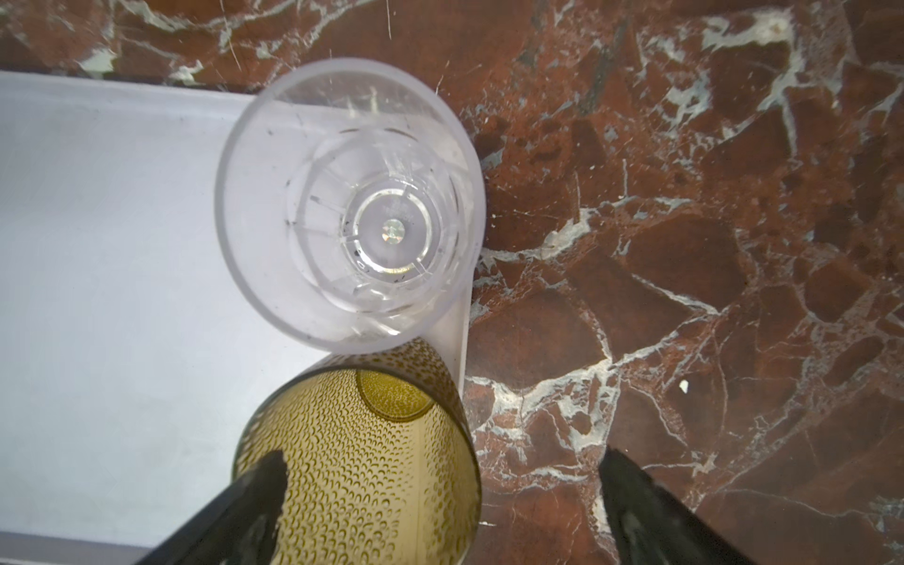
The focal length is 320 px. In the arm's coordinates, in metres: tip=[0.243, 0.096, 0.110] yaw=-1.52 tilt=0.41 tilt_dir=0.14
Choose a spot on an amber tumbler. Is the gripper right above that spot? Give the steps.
Amber tumbler: pixel (365, 422)
Spot straight below the gripper: (442, 361)
Error right in the picture ~ -0.042 m
Error up in the picture ~ -0.027 m
Picture right, in the arm's axes = (cos(yaw), sin(yaw)) = (cos(-1.52), sin(-1.52)) = (0.051, -0.999)
Picture up, in the arm's axes = (-sin(yaw), cos(yaw)) = (0.999, 0.051)
Move = error right * picture right + error up * picture up = -0.042 * (0.051, -0.999) + (-0.027) * (0.999, 0.051) = (-0.029, 0.041) m
New position = tip + move = (0.243, 0.096) + (-0.029, 0.041) = (0.214, 0.137) m
Length of the move = sqrt((-0.029)**2 + 0.041**2) = 0.050 m
Lined up (within 0.02 m)? 0.050 >= 0.02, so no
